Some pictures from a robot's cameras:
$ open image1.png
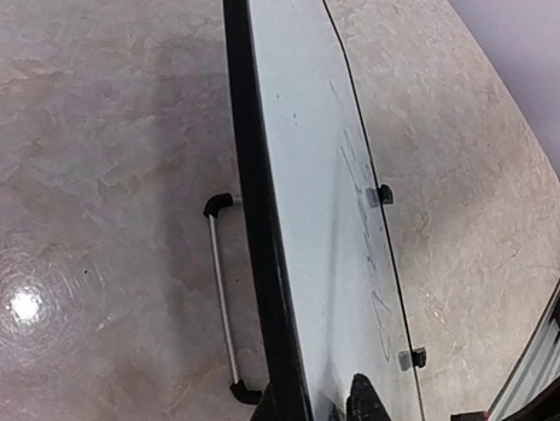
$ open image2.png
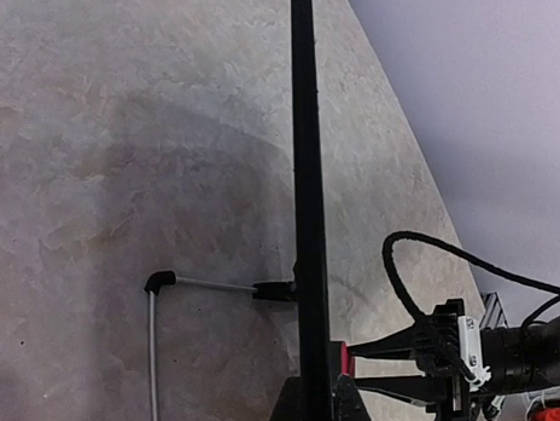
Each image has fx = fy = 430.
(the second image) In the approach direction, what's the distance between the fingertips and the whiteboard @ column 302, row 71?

4cm from the fingertips.

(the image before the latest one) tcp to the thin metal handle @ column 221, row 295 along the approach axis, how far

Still 17cm.

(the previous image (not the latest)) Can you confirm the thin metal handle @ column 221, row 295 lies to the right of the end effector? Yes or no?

no

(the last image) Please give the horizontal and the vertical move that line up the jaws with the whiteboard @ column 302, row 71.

Adjust 0cm to the left and 7cm up.

